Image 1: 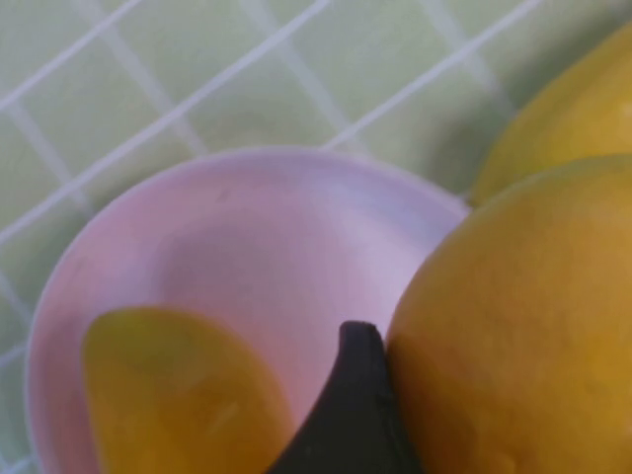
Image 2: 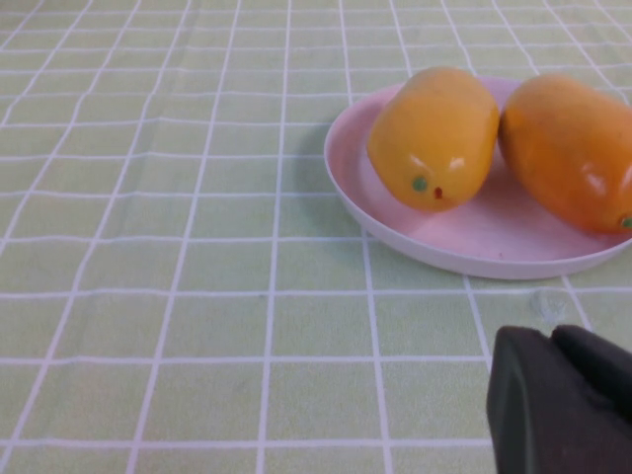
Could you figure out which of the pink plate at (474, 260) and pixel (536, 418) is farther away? The pink plate at (474, 260)
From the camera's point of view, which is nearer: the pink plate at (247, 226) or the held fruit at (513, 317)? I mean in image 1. The held fruit
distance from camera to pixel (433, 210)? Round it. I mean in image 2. About 30 centimetres
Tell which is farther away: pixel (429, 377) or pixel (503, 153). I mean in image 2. Pixel (503, 153)
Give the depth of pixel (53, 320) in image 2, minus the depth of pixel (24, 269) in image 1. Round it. 5 centimetres
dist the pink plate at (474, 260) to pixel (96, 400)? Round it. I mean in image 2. About 18 centimetres
